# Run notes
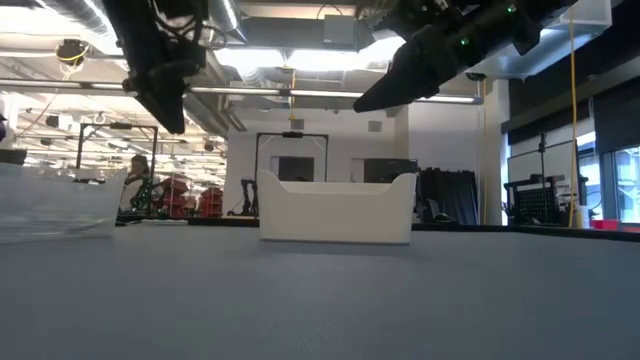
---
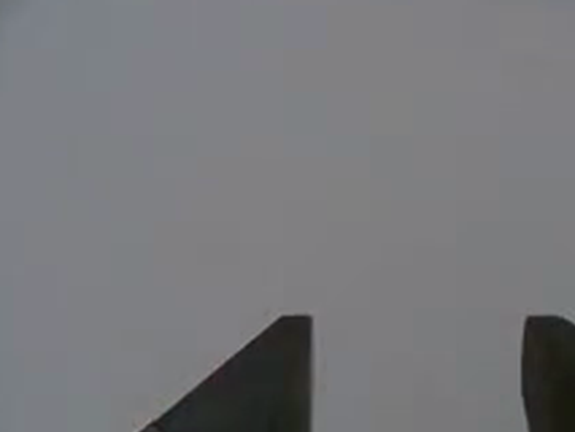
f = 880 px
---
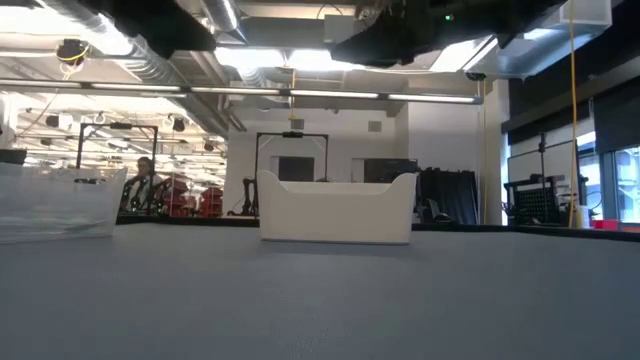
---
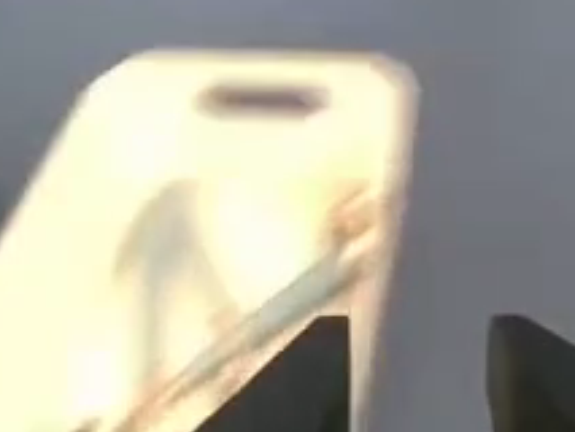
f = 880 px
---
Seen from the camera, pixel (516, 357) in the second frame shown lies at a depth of 0.249 metres.
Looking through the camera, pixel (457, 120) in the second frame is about 0.264 metres away.
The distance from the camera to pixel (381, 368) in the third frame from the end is 0.258 metres.
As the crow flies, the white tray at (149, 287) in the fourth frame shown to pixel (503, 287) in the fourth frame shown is 0.155 metres.
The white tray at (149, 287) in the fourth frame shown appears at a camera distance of 0.392 metres.
